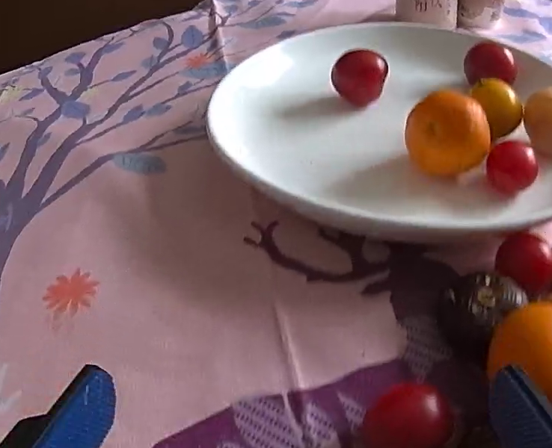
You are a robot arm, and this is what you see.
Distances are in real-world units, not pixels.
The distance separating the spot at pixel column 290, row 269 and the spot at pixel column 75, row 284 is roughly 0.12 m.
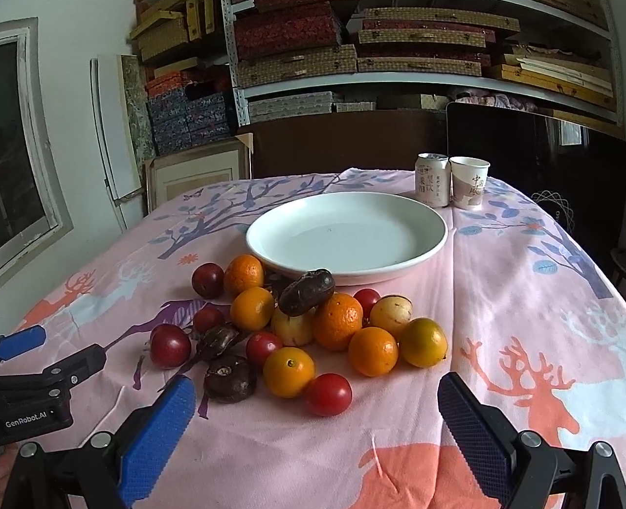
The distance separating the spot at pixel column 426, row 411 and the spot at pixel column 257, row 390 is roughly 0.12 m.
